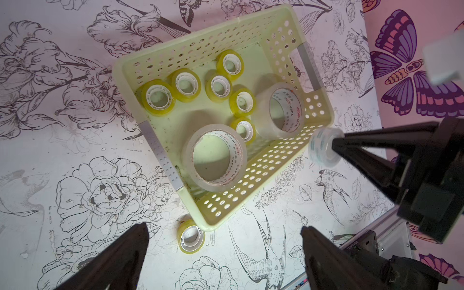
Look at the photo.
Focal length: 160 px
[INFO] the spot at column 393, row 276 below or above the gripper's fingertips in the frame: below
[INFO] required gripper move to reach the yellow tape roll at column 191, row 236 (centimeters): left by 5.4; down by 15.9; forward by 10.9
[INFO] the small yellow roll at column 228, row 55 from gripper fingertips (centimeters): 27.7
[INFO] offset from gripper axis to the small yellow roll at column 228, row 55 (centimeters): right by 0.7; up by 8.6
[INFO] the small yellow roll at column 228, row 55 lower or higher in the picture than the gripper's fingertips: higher
